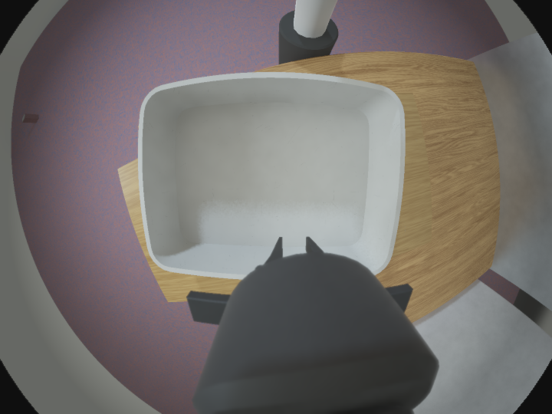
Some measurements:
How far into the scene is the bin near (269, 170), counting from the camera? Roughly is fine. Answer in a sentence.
I'd estimate 261 millimetres.

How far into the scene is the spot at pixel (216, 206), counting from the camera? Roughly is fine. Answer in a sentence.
I'd estimate 272 millimetres.

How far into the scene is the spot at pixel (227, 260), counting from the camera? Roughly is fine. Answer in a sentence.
I'd estimate 236 millimetres.

